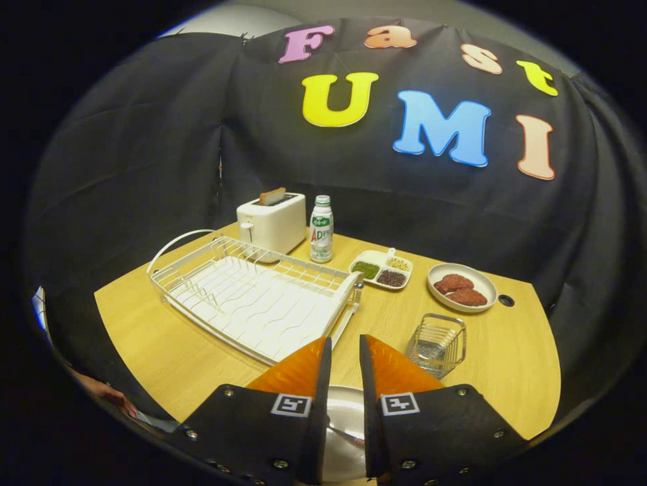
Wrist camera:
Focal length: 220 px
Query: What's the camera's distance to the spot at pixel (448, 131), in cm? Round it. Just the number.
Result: 59
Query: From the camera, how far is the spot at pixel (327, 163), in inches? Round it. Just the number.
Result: 32
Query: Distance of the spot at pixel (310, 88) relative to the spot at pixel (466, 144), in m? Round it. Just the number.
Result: 0.67
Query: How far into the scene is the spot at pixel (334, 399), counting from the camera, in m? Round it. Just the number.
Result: 0.22
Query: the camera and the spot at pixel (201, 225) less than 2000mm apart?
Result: Yes
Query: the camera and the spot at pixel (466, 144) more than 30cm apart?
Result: Yes
